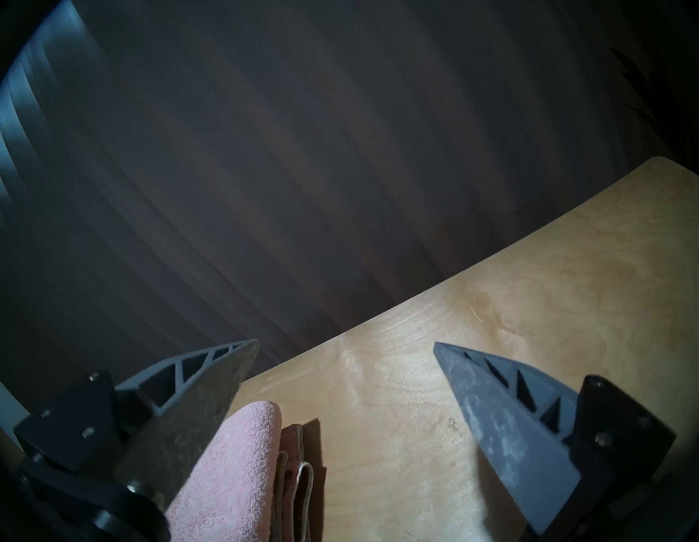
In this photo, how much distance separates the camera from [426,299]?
0.357 meters

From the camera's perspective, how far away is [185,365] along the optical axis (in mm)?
76

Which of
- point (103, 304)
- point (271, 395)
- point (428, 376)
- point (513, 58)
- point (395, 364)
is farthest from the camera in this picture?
point (103, 304)

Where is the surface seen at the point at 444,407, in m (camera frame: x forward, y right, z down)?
(0.236, 0.092, 0.129)

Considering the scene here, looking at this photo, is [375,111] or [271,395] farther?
[375,111]

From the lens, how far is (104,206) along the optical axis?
34.18 inches

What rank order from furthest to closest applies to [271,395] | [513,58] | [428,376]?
[513,58] > [271,395] > [428,376]

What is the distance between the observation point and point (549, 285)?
0.253 meters

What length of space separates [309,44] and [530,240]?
0.706 m

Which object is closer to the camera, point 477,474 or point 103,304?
point 477,474

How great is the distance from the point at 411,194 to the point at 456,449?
72.7cm

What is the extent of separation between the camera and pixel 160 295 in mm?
1065

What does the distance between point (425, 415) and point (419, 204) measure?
0.695 m

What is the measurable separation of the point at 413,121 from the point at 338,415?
28.73 inches

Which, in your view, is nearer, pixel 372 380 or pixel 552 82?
pixel 372 380

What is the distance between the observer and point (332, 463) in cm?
26.1

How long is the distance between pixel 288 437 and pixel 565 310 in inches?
13.27

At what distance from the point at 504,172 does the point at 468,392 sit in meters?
0.864

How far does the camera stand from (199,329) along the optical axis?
115.1 cm

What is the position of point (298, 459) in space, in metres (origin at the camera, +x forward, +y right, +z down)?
(0.271, -0.051, 0.209)

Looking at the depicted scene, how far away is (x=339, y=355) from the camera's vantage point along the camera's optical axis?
38.5cm

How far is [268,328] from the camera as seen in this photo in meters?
1.132

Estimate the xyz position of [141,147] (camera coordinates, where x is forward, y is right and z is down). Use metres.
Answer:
(0.767, -0.674, -0.403)
